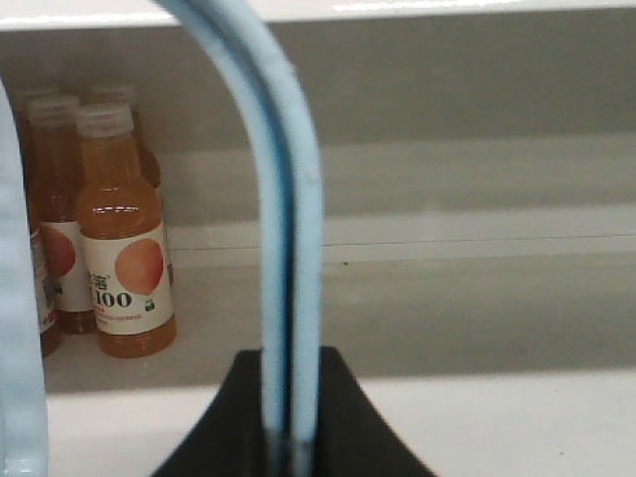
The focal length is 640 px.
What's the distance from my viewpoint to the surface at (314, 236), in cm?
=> ~9.5 cm
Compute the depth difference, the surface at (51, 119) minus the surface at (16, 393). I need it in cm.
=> ~28.1 cm
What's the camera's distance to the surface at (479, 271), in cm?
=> ~63.0 cm
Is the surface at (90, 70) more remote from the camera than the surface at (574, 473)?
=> Yes
